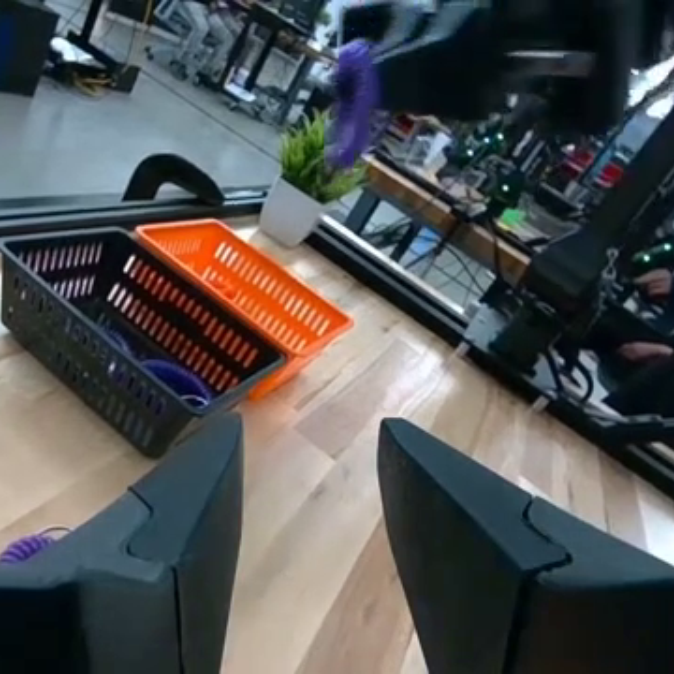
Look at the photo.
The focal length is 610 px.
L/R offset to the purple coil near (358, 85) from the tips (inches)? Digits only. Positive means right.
1.3
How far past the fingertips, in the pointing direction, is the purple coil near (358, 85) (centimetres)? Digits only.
22.9
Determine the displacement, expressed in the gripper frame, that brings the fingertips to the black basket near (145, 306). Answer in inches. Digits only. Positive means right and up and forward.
[-3.9, -2.6, 12.3]
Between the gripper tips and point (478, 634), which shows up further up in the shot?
the gripper tips
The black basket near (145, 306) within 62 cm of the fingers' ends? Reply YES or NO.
YES
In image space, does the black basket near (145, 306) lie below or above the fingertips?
above
